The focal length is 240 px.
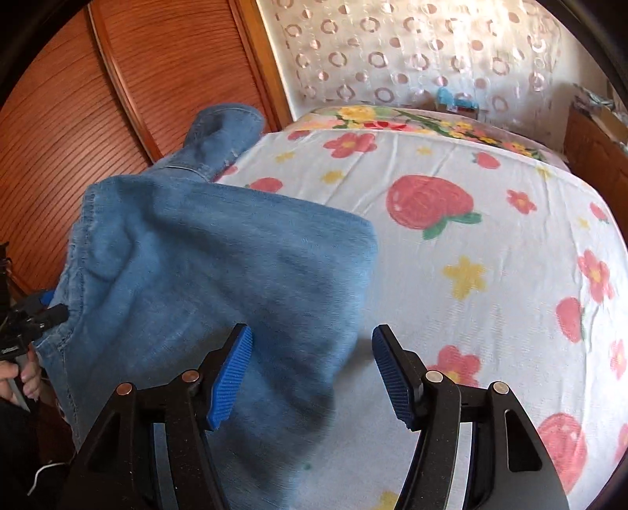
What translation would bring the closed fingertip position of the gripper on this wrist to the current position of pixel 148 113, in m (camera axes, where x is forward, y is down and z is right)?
(0.452, -0.578, -0.564)

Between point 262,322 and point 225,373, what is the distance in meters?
0.040

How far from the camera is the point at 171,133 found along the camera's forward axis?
2.270 feet

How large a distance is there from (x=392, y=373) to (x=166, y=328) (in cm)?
11.6

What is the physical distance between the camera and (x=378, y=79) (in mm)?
1385

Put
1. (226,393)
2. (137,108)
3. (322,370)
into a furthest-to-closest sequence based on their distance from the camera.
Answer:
(137,108) > (322,370) > (226,393)

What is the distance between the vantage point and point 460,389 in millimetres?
64

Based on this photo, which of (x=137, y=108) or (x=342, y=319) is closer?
(x=342, y=319)

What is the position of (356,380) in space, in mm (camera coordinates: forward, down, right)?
(106, 52, 21)

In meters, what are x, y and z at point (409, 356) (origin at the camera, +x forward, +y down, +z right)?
(0.082, 0.032, 0.036)

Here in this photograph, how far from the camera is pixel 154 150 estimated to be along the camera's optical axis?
650 mm

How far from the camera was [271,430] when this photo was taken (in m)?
0.089

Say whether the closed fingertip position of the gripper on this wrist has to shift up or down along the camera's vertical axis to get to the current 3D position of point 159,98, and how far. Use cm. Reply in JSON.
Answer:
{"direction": "up", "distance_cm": 64.6}

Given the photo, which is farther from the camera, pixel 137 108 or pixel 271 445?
pixel 137 108

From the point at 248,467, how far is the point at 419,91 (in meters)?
2.034

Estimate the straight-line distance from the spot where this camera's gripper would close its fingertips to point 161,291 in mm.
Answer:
98

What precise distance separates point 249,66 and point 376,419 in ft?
4.391

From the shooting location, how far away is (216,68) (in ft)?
2.370

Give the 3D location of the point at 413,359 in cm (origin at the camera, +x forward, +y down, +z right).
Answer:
(8.0, 3.2, 3.7)

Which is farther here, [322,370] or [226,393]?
[322,370]

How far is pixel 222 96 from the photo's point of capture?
0.819 meters

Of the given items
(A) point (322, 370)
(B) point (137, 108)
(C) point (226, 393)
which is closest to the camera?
(C) point (226, 393)

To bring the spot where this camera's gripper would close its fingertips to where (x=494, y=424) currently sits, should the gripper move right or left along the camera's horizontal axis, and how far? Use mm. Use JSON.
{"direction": "right", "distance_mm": 49}

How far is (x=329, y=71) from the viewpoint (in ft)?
4.888

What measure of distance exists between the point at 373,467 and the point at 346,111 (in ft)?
4.850

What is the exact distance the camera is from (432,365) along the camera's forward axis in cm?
10.1

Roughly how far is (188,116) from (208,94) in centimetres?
13.9
